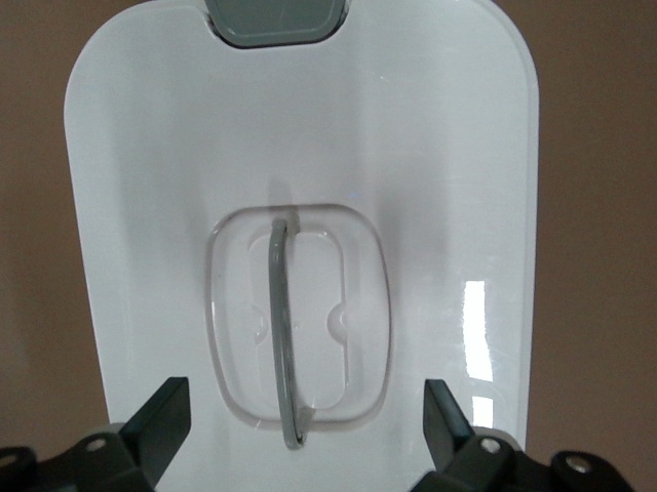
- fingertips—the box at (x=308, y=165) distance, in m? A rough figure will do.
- About 0.11 m.
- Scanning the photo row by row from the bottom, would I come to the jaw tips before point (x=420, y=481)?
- No.
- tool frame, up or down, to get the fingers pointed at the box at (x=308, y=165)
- Up.
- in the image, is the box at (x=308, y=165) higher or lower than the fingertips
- Higher.
